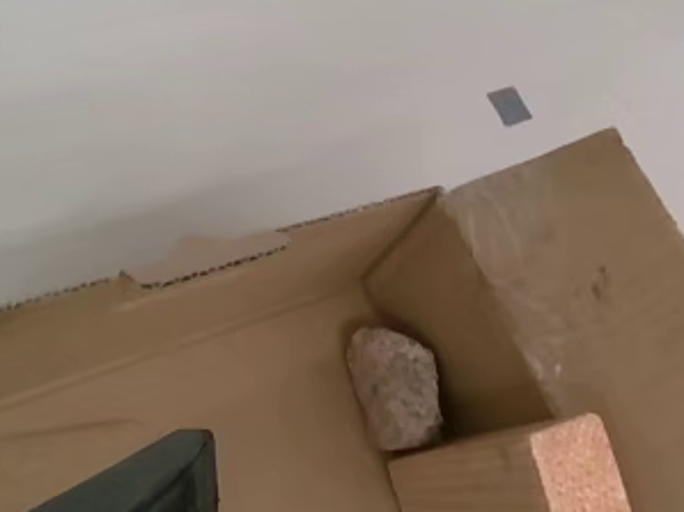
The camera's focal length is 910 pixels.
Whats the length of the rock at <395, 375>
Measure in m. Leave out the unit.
0.061

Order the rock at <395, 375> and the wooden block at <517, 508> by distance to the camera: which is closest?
wooden block

